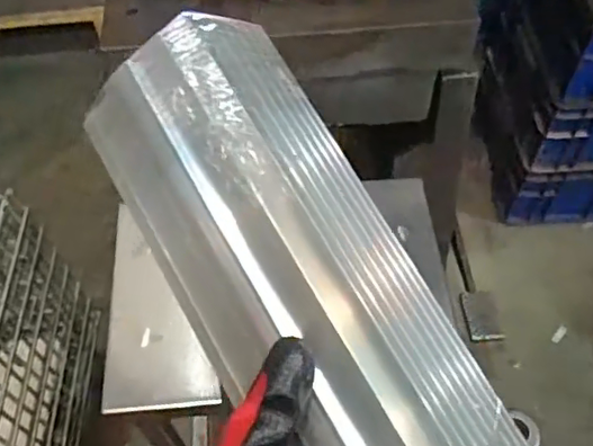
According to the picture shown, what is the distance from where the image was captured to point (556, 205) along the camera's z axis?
1.21 metres

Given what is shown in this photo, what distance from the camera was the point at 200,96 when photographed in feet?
0.95

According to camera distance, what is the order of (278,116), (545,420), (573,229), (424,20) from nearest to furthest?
(278,116) → (424,20) → (545,420) → (573,229)

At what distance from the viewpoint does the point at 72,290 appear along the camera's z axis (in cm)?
93.5

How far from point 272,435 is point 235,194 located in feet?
0.33

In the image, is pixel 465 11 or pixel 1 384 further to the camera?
pixel 1 384

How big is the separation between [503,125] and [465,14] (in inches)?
25.71

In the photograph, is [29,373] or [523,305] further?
[523,305]

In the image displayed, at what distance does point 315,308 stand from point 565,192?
1.02 meters

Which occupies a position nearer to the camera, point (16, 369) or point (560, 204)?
point (16, 369)

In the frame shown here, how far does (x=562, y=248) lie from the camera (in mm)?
1251

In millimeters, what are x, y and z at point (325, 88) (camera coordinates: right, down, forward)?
(29, -137, 665)

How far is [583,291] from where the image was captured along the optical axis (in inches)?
47.35

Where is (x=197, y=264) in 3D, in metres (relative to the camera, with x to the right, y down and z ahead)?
(-0.046, 0.019, 0.303)

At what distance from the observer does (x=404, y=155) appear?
84.0 centimetres

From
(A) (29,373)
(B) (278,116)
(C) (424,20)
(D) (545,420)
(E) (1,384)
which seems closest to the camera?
(B) (278,116)

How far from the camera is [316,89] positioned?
2.170 feet

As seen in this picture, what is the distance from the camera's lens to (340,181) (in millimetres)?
310

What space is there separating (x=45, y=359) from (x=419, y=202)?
0.55 meters

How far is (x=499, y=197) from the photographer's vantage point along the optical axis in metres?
1.26

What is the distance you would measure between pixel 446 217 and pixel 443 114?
15.5 centimetres

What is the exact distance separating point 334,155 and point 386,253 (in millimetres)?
53

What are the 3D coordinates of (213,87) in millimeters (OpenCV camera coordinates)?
(-37, -61, 290)
